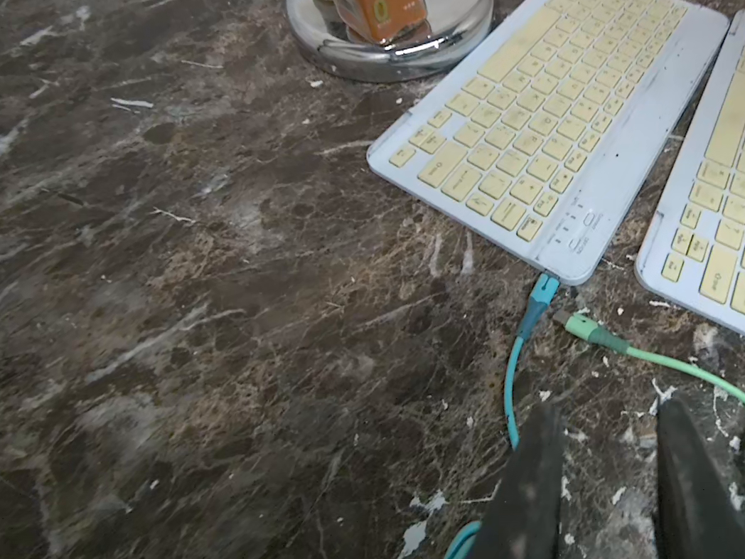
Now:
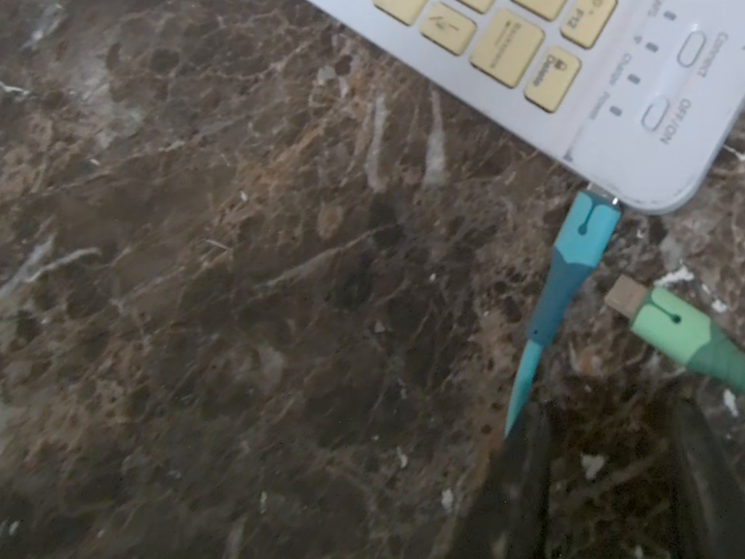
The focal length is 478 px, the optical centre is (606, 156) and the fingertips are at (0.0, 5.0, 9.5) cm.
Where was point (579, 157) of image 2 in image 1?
[542, 259]
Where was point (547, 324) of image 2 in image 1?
[525, 331]
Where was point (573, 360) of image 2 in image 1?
[536, 349]
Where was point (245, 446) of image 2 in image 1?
[345, 411]
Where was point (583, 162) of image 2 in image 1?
[543, 261]
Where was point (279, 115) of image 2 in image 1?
[378, 240]
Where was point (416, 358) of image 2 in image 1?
[455, 354]
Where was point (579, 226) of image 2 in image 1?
[542, 287]
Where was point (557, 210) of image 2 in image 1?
[529, 284]
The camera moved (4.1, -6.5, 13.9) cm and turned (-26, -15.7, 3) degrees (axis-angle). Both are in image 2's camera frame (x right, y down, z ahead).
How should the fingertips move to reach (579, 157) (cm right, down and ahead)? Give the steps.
Match in image 1: (542, 259)
Lens distortion: small, but non-square pixels can throw off triangulation
Depth by eye ≈ 10.7 cm
Right of the camera = (x − centre x) × depth ÷ focal length = (579 − 606) × 10.7 ÷ 478 = -0.6 cm
Down from the camera = (y − centre y) × depth ÷ focal length = (157 − 156) × 10.7 ÷ 478 = 0.0 cm
Offset = (right, down, depth) − fingertips = (-0.6, 0.0, 10.7) − (0.0, 5.0, 9.5) = (-0.6, -5.0, 1.2) cm
If I closed now, would that point be between the fingertips? no
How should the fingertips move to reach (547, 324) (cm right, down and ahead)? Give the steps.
Match in image 1: (525, 331)
Lens distortion: small
With the camera's turn undone = (525, 331) rotated by (26, 15.7, -3) degrees = (663, 105)
Parallax in y = 105 − 324 = -219 px
Pixels from centre = 105 − 156 = -51 px
Depth = (focal length × move down − pixels from centre × move ahead) ÷ parallax = (478 × (-6.5) − (-51) × 13.9) ÷ (-219) = (-3107 − (-708.9)) ÷ (-219) = -2398.1 ÷ (-219) = 11.0 cm
Right of the camera ≈ -1.4 cm
Down from the camera ≈ 3.6 cm
Offset = (right, down, depth) − fingertips = (-1.4, 3.6, 11.0) − (0.0, 5.0, 9.5) = (-1.4, -1.4, 1.5) cm
If I closed now, would that point be between the fingertips? no
